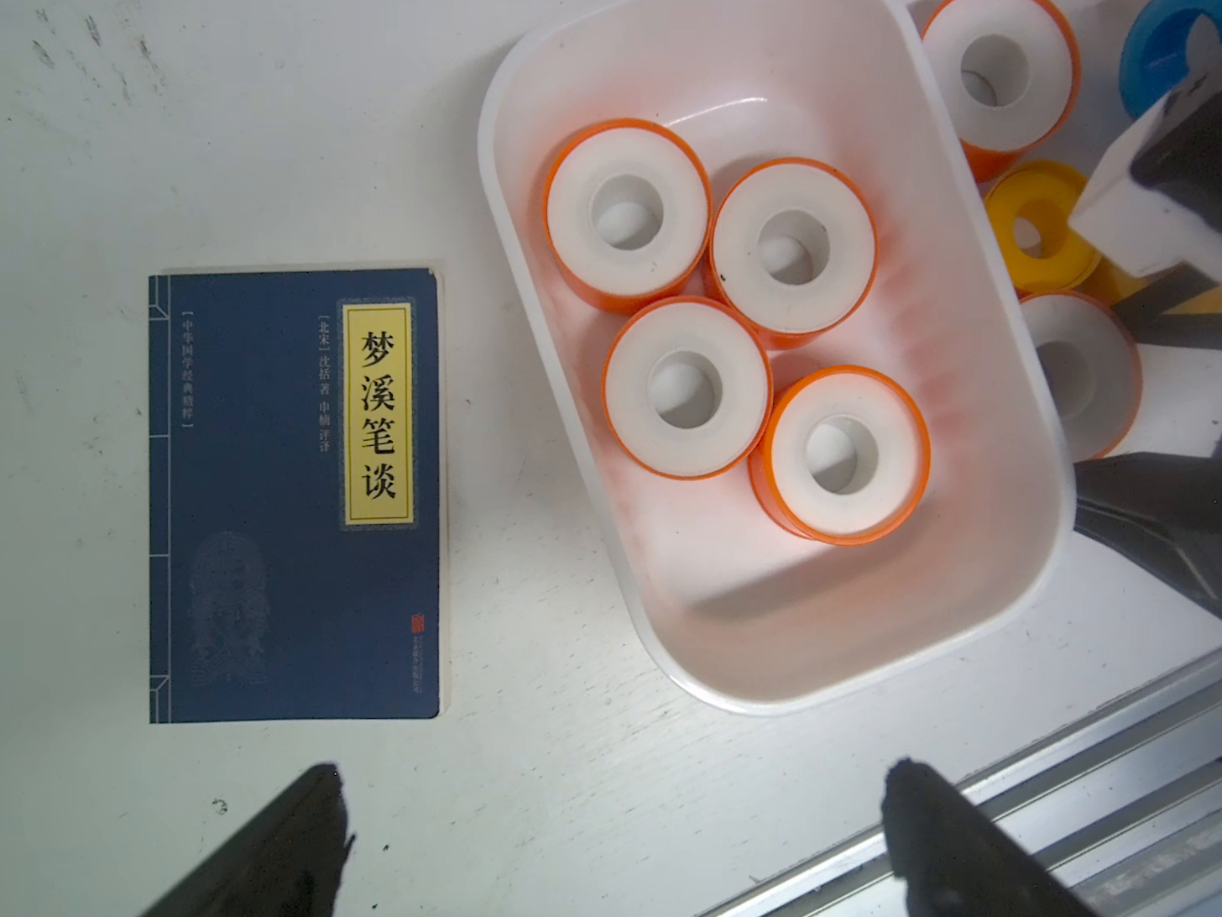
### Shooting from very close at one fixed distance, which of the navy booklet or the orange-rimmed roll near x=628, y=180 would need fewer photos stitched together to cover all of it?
the orange-rimmed roll

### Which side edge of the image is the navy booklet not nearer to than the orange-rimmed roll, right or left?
right

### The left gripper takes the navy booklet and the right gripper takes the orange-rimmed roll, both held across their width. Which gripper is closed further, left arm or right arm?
right arm

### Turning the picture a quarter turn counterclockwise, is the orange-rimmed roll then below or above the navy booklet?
above

